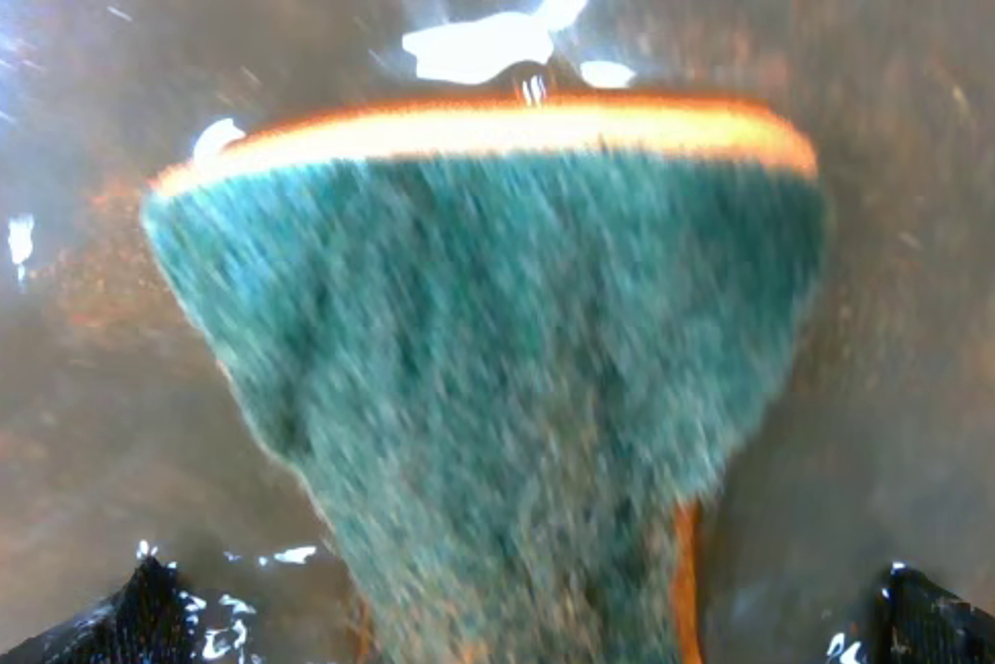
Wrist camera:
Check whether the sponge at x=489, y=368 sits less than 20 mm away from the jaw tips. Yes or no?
No.

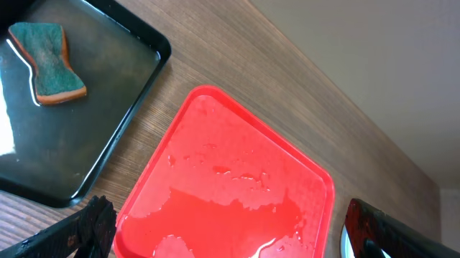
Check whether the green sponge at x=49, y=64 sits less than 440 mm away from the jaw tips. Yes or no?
Yes.

